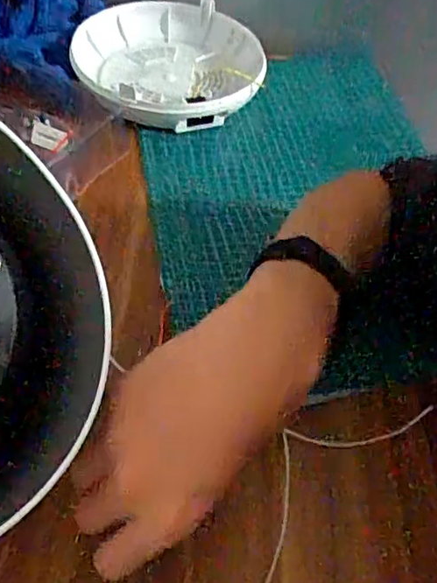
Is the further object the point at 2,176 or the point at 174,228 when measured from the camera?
the point at 174,228

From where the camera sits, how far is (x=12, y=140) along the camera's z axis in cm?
25.7

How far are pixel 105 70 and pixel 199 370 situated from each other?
1.531 feet

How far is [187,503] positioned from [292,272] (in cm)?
12.7

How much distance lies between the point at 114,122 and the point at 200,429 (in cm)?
39.4

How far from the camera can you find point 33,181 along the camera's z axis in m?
0.27

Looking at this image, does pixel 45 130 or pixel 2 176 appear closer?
pixel 2 176

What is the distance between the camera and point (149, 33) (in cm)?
68.0

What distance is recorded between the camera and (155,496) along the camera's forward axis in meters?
0.25

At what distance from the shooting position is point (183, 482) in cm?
25.5

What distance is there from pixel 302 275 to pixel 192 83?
0.40 metres

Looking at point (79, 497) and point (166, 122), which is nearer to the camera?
point (79, 497)

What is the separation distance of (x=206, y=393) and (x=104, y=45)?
0.54 m

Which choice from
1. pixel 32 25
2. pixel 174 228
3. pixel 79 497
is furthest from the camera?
pixel 32 25

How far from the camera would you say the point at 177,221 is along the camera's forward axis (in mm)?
498

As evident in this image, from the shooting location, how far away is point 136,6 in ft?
2.20

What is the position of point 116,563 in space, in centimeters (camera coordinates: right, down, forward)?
(-4.8, 12.9, 26.1)

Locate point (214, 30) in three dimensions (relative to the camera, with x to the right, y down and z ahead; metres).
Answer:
(-0.005, -0.304, 0.666)

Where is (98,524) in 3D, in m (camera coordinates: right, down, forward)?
(-0.060, 0.117, 0.277)

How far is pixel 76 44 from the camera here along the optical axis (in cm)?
64.7

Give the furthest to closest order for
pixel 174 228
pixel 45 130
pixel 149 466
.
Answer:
pixel 45 130 > pixel 174 228 > pixel 149 466

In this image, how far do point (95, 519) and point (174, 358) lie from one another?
93mm

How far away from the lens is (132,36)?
26.63 inches
